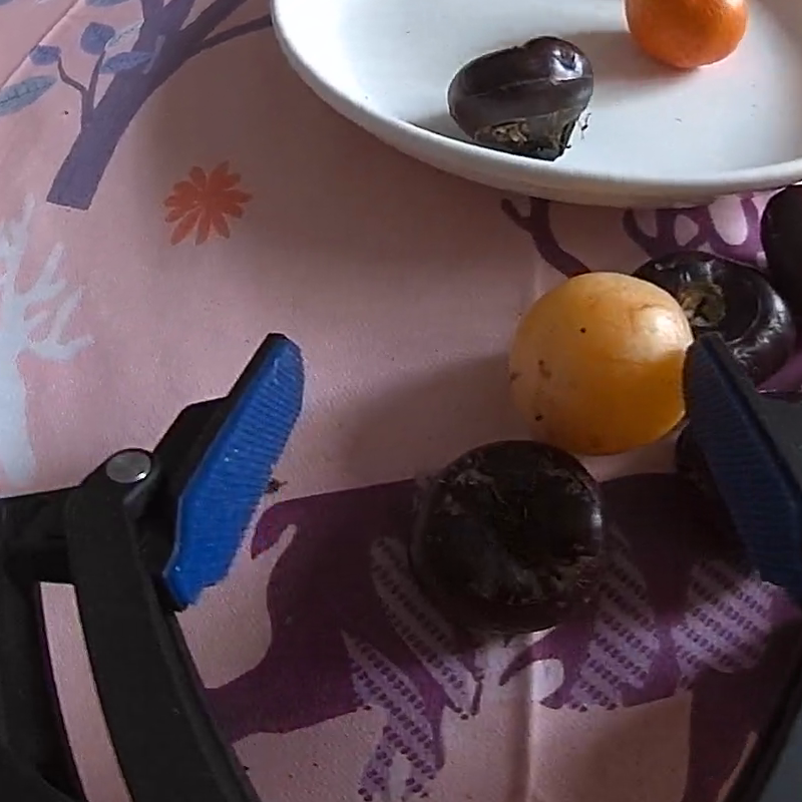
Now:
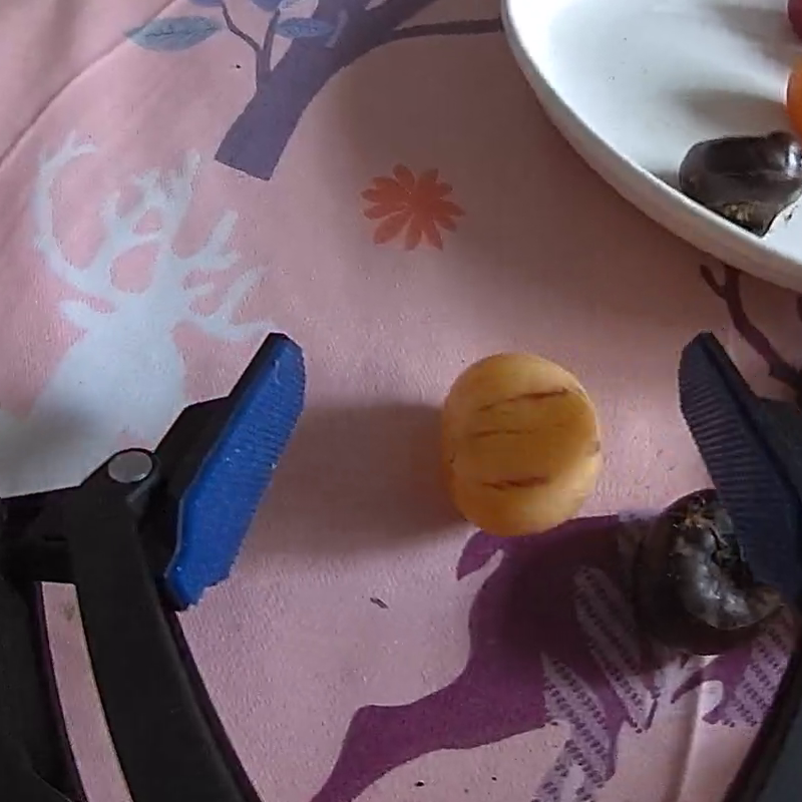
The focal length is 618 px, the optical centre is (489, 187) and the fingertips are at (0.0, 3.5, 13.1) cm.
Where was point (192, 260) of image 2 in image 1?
[29, 294]
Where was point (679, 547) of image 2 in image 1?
[446, 505]
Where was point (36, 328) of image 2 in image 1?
out of view
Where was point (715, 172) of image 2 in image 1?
[469, 97]
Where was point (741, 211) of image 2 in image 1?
[512, 132]
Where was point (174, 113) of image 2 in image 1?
[15, 168]
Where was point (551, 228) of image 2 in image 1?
[334, 194]
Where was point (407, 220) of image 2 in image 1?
[198, 216]
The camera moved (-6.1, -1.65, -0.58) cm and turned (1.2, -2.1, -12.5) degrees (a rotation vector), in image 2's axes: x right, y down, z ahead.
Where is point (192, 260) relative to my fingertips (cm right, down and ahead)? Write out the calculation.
In image 1: (29, 294)
Lens distortion: too large to triangulate
Estimated depth ≈ 17.0 cm
Right of the camera ≈ -8.9 cm
Down from the camera ≈ 2.2 cm
Offset = (right, down, depth) - fingertips = (-8.9, 2.2, 17.0) - (0.0, 3.5, 13.1) = (-8.9, -1.3, 3.9) cm
Between the fingers? no
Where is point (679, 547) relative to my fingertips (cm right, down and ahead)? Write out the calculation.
In image 1: (446, 505)
Lens distortion: too large to triangulate
Estimated depth ≈ 11.4 cm
Right of the camera ≈ 4.2 cm
Down from the camera ≈ 7.9 cm
Offset = (right, down, depth) - fingertips = (4.2, 7.9, 11.4) - (0.0, 3.5, 13.1) = (4.2, 4.4, -1.7) cm
Between the fingers? no
